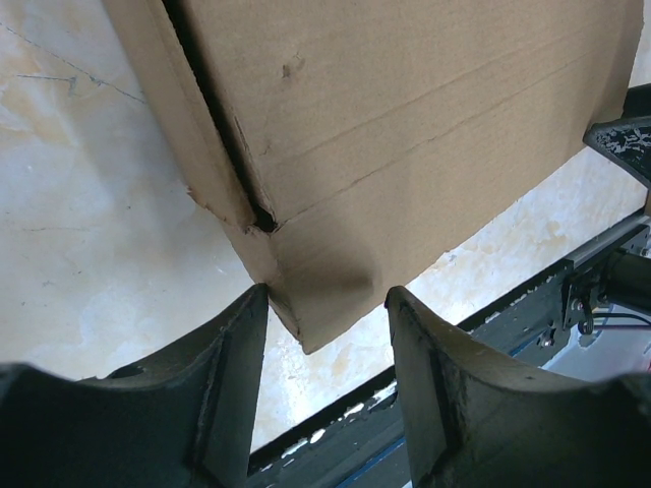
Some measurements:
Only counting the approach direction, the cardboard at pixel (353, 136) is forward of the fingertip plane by 2.7cm.
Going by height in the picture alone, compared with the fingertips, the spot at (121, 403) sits lower.
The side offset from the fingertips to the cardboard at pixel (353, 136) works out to 0.6cm to the right.
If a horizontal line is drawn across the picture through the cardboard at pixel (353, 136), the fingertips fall below it.
